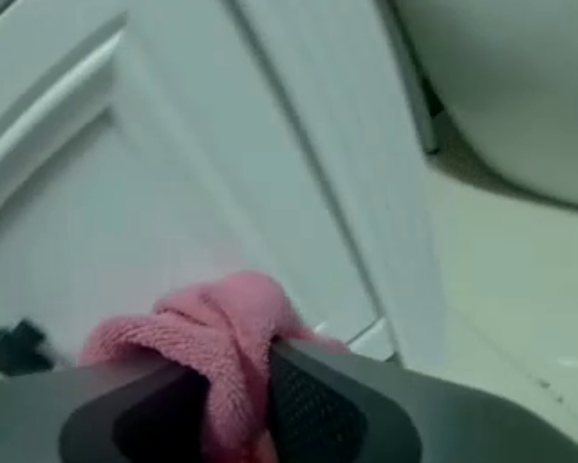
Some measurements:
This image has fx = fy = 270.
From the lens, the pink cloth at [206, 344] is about 8.9 cm away.
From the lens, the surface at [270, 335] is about 10.6 cm away.
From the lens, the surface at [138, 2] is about 5.6 cm away.
